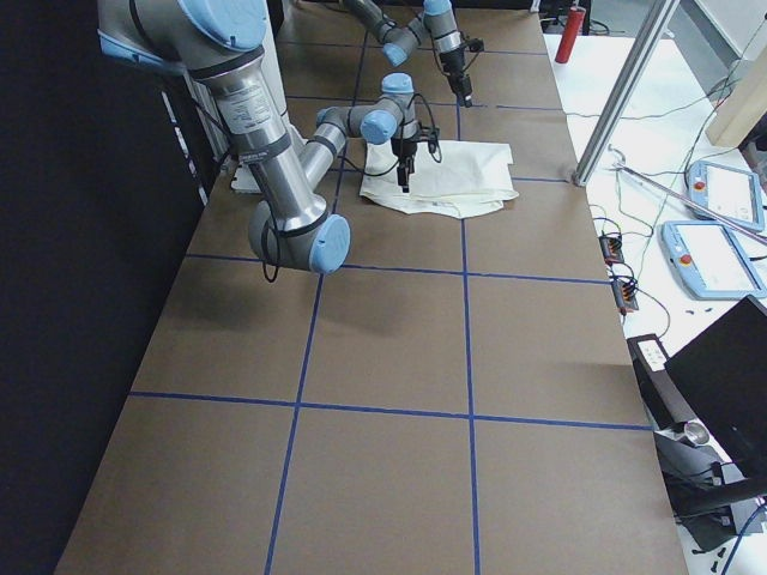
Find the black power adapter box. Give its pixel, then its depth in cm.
(666, 405), 106.7 cm
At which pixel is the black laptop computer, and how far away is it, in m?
(720, 375), 0.878 m
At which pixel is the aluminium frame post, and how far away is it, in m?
(658, 20), 1.019 m
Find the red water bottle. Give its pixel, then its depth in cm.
(571, 32), 196.6 cm
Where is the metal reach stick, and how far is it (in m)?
(681, 195), 1.531 m
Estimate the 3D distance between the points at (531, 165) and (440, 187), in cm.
33.7
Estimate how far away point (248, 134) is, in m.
0.70
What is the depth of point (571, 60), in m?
2.06
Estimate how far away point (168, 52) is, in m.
0.64
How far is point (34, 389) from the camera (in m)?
0.80
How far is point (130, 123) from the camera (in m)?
1.02
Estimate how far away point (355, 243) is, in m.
1.29
